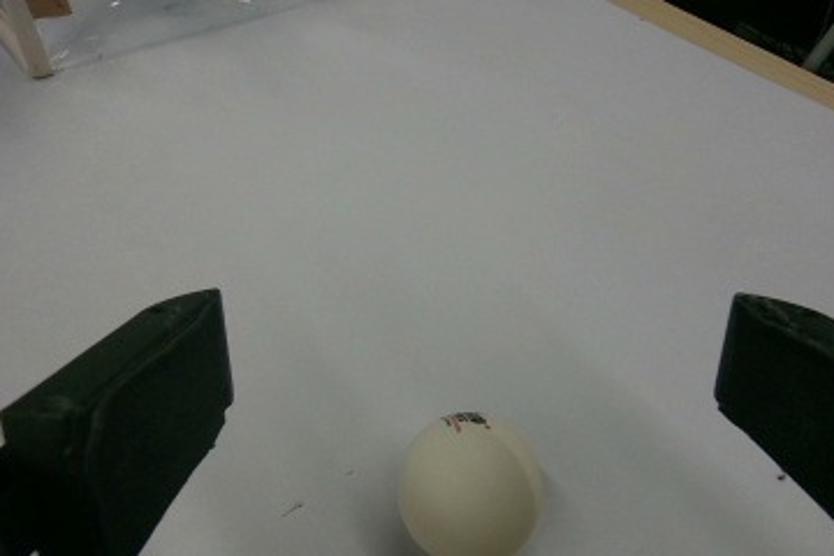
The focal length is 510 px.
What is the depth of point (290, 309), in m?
0.189
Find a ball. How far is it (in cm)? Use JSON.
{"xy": [473, 487], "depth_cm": 12.2}
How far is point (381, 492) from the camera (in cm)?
15.3
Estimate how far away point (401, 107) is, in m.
0.274
